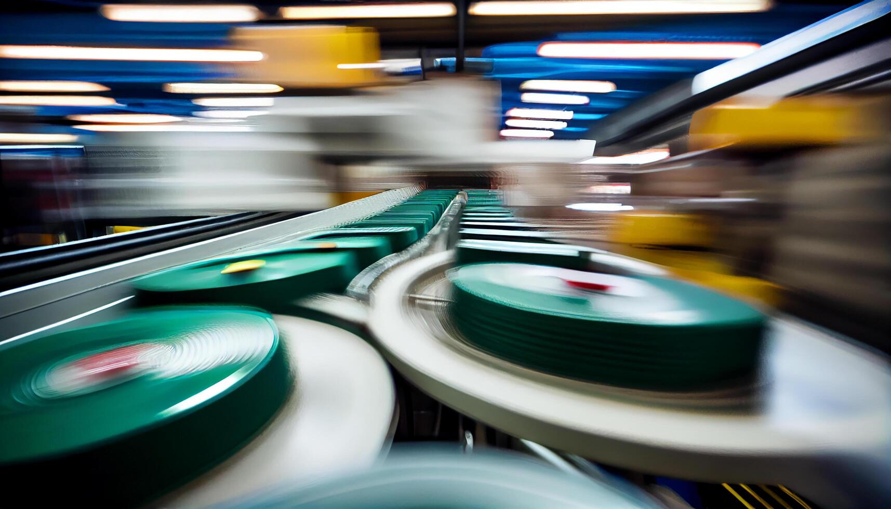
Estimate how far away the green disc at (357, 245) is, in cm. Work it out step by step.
Endpoints: (281, 243), (389, 239)
Physical size ~ 28.3 cm
Apparent size = sqrt((389 - 281)**2 + (243 - 239)**2) = 108 px
Focal length ~ 340 px
Depth = focal length * physical size / apparent size = 340 * 28.3 / 108 = 89.1 cm
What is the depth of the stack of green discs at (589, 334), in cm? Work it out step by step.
Endpoints: (448, 314), (763, 344)
Physical size ~ 36.5 cm
Apparent size = sqrt((763 - 448)**2 + (344 - 314)**2) = 316 px
Depth = focal length * physical size / apparent size = 340 * 36.5 / 316 = 39.3 cm
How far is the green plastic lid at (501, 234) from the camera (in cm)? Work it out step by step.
Endpoints: (459, 233), (553, 237)
Physical size ~ 29.7 cm
Apparent size = sqrt((553 - 459)**2 + (237 - 233)**2) = 94 px
Depth = focal length * physical size / apparent size = 340 * 29.7 / 94 = 107.4 cm
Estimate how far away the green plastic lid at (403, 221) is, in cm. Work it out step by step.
Endpoints: (363, 221), (435, 223)
Physical size ~ 37.1 cm
Apparent size = sqrt((435 - 363)**2 + (223 - 221)**2) = 72 px
Depth = focal length * physical size / apparent size = 340 * 37.1 / 72 = 175.2 cm
